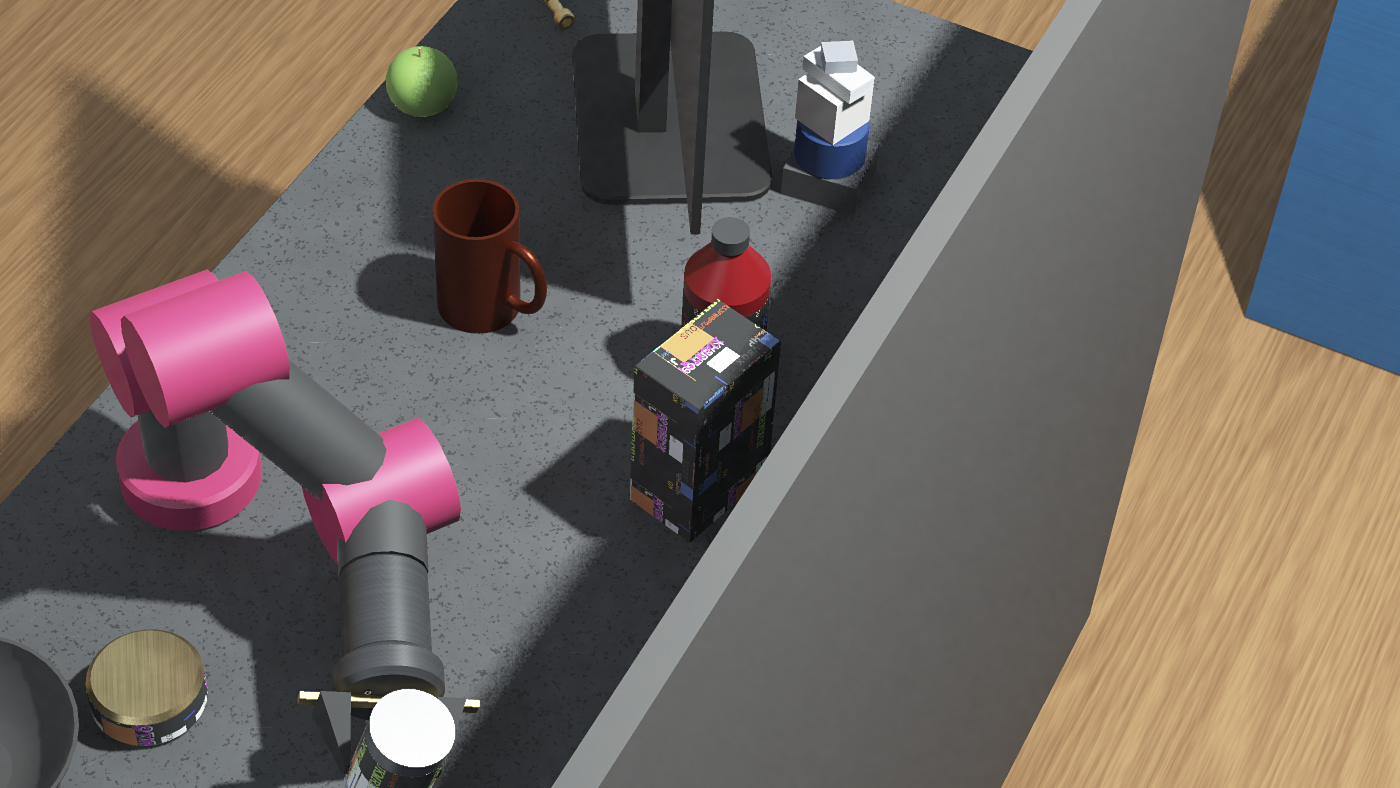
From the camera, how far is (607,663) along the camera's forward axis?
193.9cm

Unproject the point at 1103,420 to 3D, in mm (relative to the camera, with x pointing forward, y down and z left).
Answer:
(2439, 25, -383)

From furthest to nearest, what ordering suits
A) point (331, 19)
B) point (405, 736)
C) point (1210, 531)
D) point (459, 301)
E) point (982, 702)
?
point (331, 19)
point (1210, 531)
point (982, 702)
point (459, 301)
point (405, 736)

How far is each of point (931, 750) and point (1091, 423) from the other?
35.5 cm

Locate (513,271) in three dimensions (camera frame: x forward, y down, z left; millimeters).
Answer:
(2124, -101, 154)

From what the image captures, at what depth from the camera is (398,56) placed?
7.545 ft

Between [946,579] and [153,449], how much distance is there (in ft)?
2.018

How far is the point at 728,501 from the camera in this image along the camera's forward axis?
2032 mm

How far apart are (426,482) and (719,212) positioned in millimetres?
499

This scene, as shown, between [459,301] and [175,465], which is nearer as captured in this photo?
[175,465]

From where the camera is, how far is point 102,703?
185.4 centimetres

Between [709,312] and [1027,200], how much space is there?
0.353 metres

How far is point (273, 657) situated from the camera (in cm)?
192.9

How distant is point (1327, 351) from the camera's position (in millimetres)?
3261

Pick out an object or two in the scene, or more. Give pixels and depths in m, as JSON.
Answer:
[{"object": "block", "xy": [839, 57], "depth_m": 2.177}, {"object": "monitor", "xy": [645, 112], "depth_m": 2.292}]

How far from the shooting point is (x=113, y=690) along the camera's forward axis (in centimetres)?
186.2

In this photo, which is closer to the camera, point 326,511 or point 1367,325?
point 326,511

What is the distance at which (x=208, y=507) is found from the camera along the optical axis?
1.986 meters
